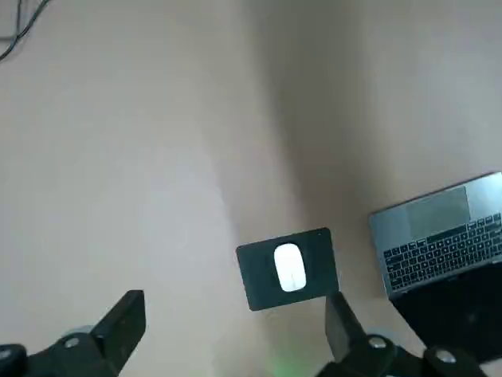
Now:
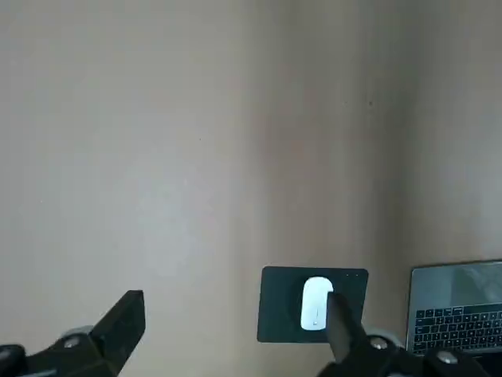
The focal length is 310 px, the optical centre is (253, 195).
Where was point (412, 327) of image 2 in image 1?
[383, 267]
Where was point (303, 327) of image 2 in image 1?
[284, 290]
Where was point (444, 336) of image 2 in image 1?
[415, 268]
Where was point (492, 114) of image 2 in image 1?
[398, 61]
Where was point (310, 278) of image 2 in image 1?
[278, 247]
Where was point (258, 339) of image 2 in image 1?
[251, 309]
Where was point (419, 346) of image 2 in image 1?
[396, 282]
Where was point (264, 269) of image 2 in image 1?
[237, 248]
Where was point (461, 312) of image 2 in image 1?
[425, 242]
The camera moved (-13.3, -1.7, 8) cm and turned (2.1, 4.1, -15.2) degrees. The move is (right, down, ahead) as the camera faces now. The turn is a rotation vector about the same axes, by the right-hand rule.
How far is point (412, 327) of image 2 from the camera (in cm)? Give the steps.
In image 1: (383, 267)
Lens distortion: small
Without the rotation = (383, 267) rotated by (-2.1, -4.1, 15.2) degrees = (335, 305)
Disparity in x = 335 - 412 = -77 px
Pixels from centre = 335 - 253 = 82 px
Depth = (focal length · move right - pixels from centre · move ahead) / disparity = (310 · (-13.3) - 82 · 8) / (-77) = (-4123 - 656) / (-77) = -4779 / (-77) = 62.1 cm
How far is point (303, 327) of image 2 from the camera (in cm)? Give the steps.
In image 1: (284, 290)
Lens distortion: small
Without the rotation = (284, 290) rotated by (-2.1, -4.1, 15.2) degrees = (234, 304)
Disparity in x = 234 - 303 = -69 px
Pixels from centre = 234 - 253 = -19 px
Depth = (focal length · move right - pixels from centre · move ahead) / disparity = (310 · (-13.3) - (-19) · 8) / (-69) = (-4123 - (-152)) / (-69) = -3971 / (-69) = 57.6 cm
